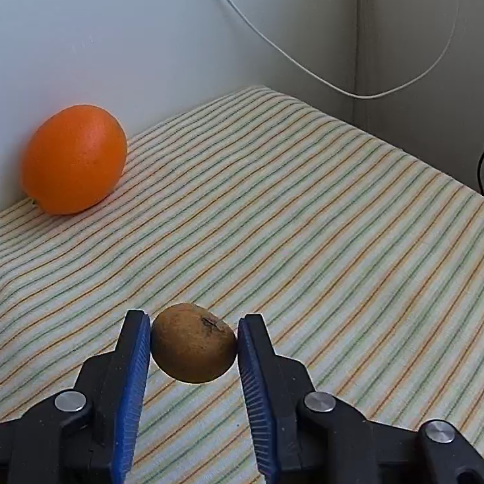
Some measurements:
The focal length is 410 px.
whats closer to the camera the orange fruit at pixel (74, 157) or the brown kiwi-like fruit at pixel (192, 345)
The brown kiwi-like fruit

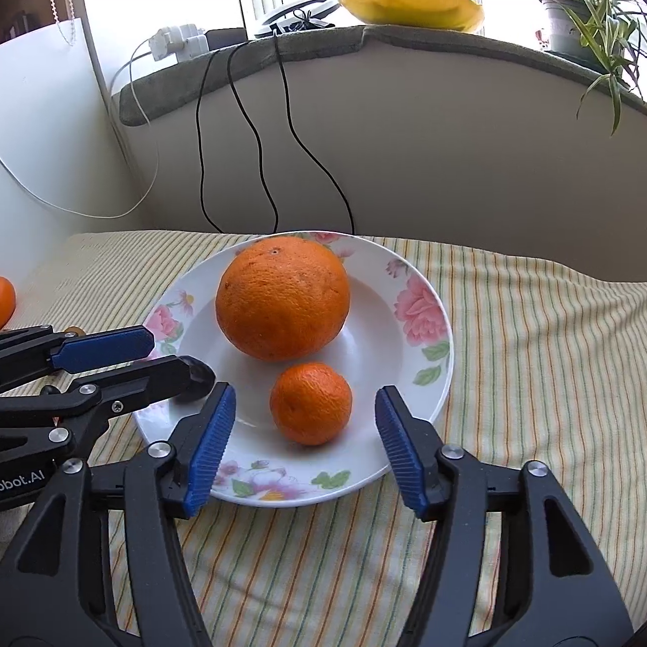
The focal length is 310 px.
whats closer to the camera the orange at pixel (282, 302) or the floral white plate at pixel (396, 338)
The orange

